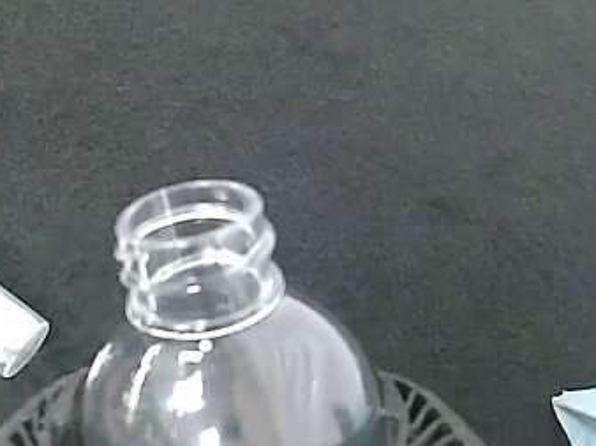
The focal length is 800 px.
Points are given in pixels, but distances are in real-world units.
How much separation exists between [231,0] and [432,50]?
7.0 centimetres

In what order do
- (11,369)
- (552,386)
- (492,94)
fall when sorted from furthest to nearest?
(492,94)
(552,386)
(11,369)

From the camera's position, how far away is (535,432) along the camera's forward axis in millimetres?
217

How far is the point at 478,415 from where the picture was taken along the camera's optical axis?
21.7 centimetres

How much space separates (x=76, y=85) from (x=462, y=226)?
126mm

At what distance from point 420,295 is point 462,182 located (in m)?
0.04

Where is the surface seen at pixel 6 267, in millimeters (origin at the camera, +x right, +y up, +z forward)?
(-80, -12, 214)

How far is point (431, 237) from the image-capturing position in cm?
24.1

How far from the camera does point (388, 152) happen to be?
0.833ft

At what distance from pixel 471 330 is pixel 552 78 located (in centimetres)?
10.1

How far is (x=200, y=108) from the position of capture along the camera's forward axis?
250mm

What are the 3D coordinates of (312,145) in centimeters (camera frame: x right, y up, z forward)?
(0.5, 2.4, 25.0)

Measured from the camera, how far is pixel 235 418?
0.11m

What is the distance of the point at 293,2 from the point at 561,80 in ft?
0.31

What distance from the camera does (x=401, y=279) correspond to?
0.763ft

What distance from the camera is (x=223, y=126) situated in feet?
0.81

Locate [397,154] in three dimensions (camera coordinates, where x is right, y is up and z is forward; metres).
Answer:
(0.031, 0.021, 0.254)

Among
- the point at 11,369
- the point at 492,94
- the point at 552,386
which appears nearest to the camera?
the point at 11,369

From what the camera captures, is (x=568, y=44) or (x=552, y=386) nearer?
(x=552, y=386)

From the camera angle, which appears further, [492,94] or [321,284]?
[492,94]

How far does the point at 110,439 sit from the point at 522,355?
0.14 metres

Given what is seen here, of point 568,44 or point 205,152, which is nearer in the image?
point 205,152

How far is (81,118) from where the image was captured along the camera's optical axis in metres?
0.24
